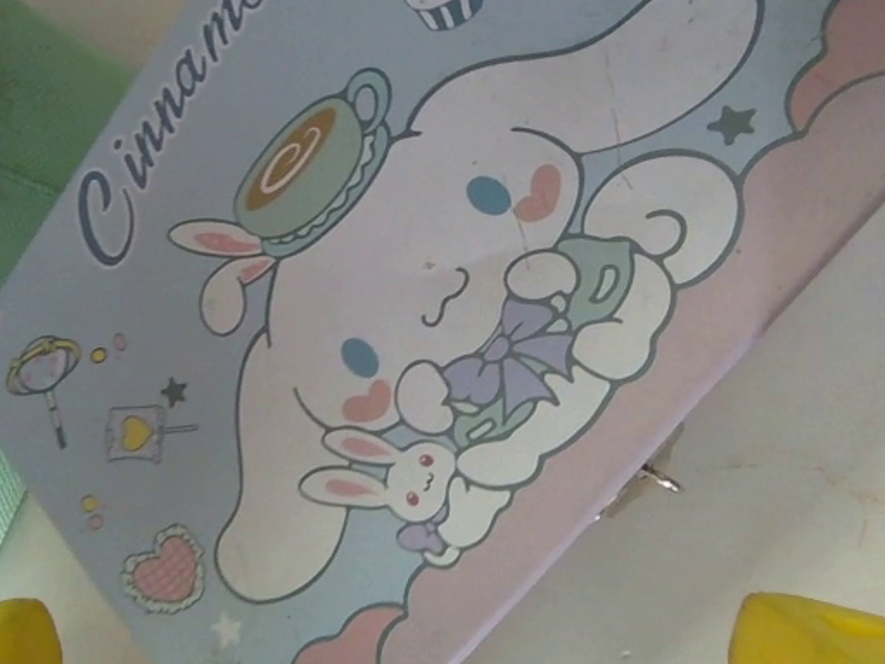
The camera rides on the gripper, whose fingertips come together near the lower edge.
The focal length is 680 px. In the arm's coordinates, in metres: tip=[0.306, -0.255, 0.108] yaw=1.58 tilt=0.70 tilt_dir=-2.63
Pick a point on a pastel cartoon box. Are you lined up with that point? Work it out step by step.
Pastel cartoon box: at (382, 284)
Where the gripper would land if it went straight down: (437, 609)
Gap right in the picture ~ -0.007 m
Gap up in the picture ~ 0.055 m
Picture right, in the arm's axes = (cos(yaw), sin(yaw)) = (cos(1.58), sin(1.58)) = (-0.009, 1.000)
Picture up, in the arm's axes = (-sin(yaw), cos(yaw)) = (-1.000, -0.009)
Move = gap right * picture right + gap up * picture up = -0.007 * (-0.009, 1.000) + 0.055 * (-1.000, -0.009) = (-0.055, -0.007) m
Target = tip + move = (0.306, -0.255) + (-0.055, -0.007) = (0.251, -0.262) m
Length of the move = sqrt((-0.055)**2 + (-0.007)**2) = 0.055 m
Lined up (within 0.02 m)? 0.055 >= 0.02, so no
